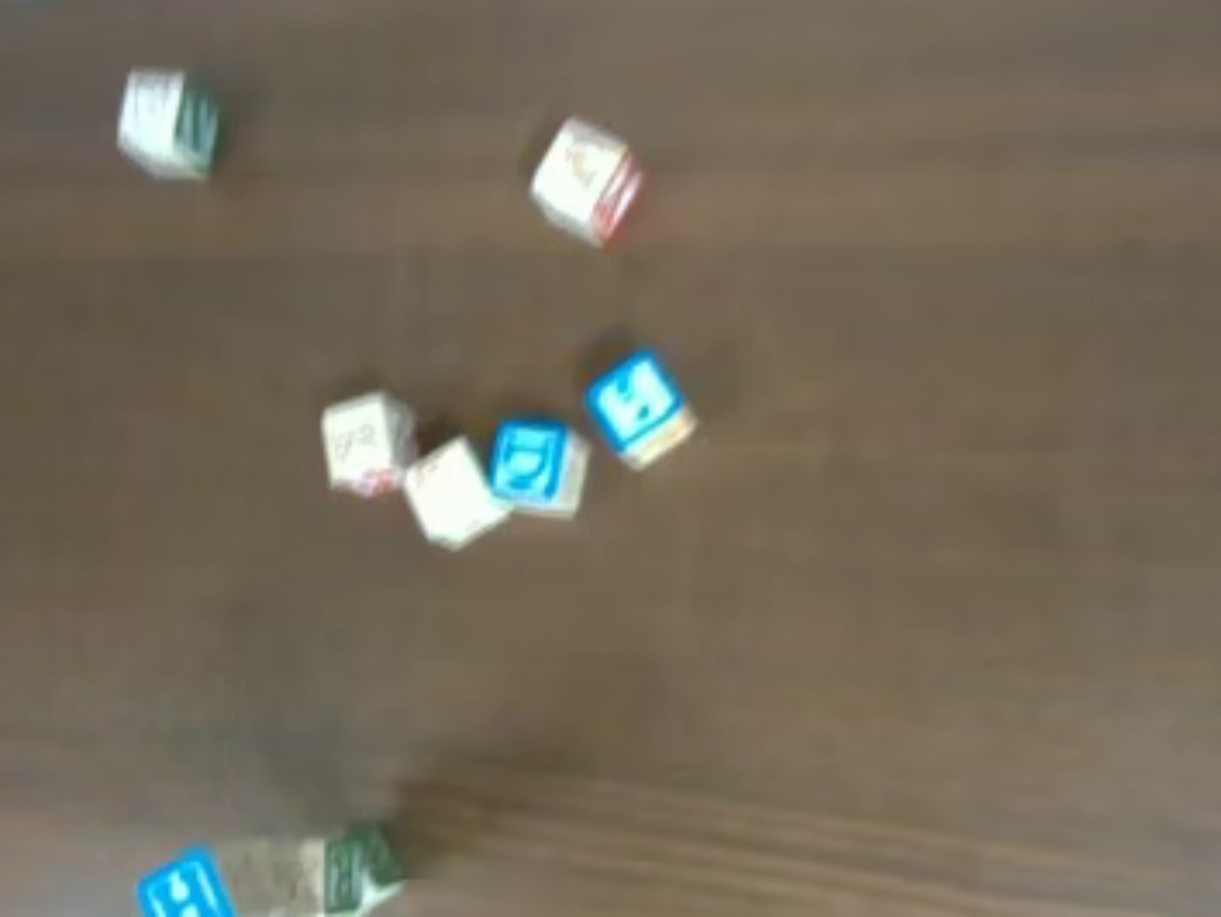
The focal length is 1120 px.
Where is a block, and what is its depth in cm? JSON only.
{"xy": [588, 180], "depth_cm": 47.0}
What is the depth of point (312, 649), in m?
0.502
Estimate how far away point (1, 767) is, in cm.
52.7
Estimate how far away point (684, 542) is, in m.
0.473
